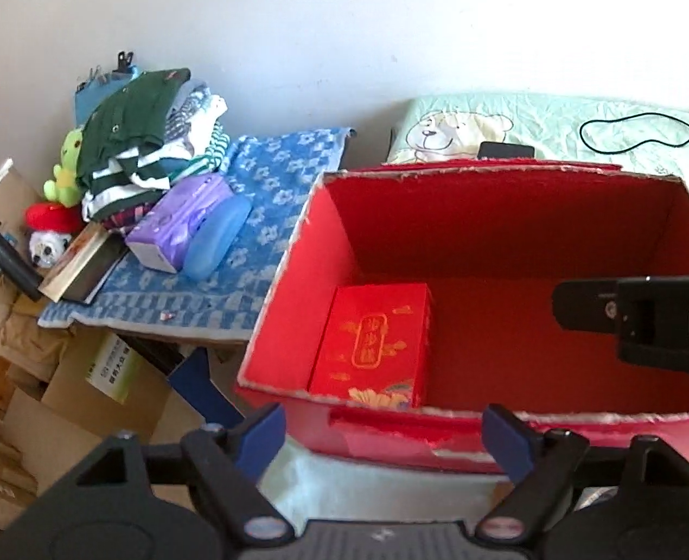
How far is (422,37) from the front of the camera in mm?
553

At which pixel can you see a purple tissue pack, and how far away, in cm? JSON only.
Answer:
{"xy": [178, 221], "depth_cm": 51.6}

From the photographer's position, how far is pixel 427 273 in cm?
38.4

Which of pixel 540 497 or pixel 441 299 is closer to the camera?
pixel 540 497

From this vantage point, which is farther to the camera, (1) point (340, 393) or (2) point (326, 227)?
(2) point (326, 227)

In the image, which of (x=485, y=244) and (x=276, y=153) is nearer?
(x=485, y=244)

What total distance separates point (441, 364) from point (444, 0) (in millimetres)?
528

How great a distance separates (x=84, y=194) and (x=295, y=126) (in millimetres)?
427

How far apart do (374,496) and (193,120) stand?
59.9 cm

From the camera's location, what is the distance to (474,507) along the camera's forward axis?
0.241 meters

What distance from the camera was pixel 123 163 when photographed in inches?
21.72

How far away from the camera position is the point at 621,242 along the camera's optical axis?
283 mm

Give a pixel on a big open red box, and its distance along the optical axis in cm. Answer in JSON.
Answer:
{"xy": [510, 233], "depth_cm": 31.8}

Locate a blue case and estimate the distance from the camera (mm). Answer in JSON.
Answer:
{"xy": [216, 237], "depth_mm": 513}

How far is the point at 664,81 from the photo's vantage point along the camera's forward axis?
1.436 ft

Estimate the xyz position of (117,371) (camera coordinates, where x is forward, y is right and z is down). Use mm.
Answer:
(1133, -739, 276)

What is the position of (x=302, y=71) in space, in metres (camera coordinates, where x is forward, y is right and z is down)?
(0.663, -0.083, -0.377)

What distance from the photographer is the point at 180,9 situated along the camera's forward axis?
0.591 metres

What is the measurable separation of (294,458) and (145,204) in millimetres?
481

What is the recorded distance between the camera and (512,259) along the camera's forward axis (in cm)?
34.0
